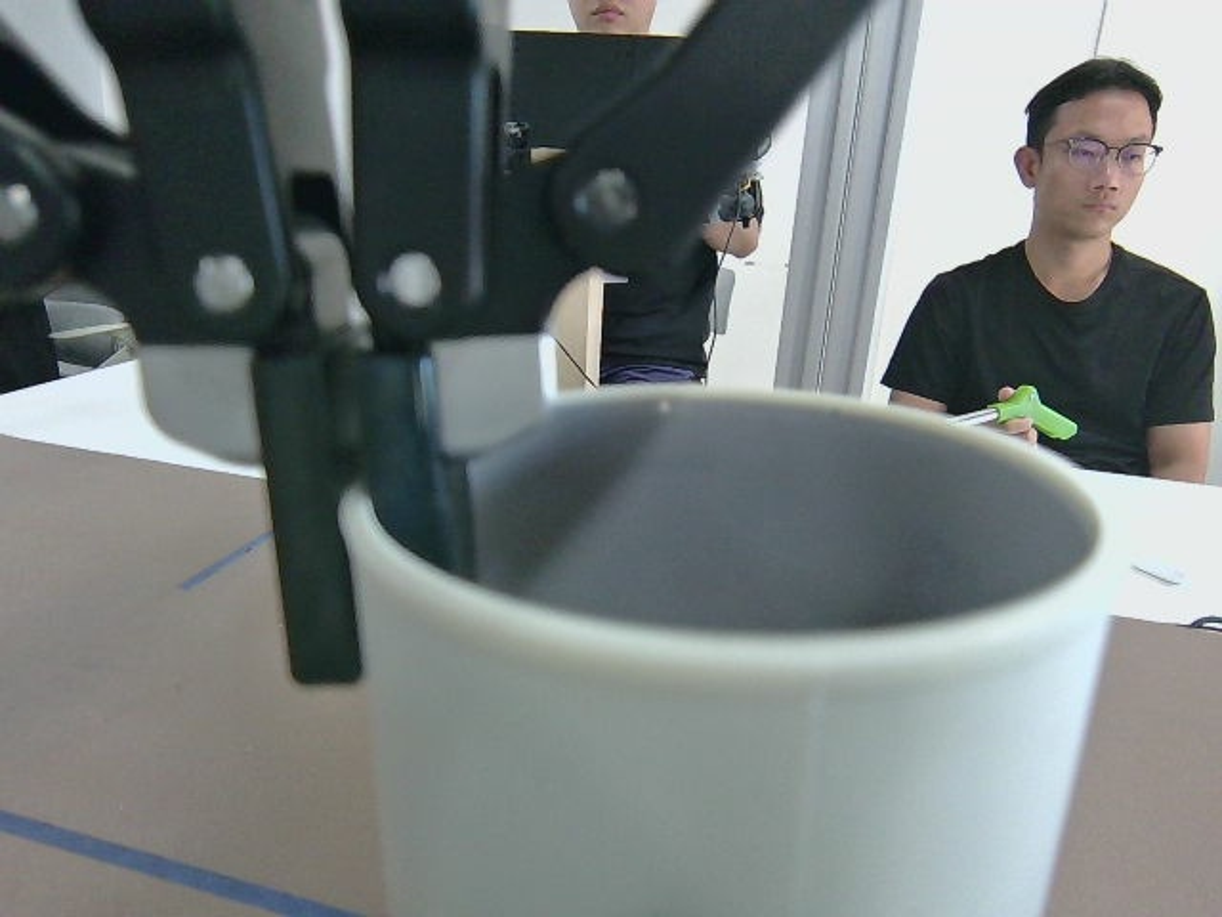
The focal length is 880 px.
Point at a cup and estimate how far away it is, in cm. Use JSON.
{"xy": [766, 663], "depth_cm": 7.5}
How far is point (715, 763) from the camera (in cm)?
7.8
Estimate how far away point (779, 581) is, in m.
0.157
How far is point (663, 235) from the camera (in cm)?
9.9
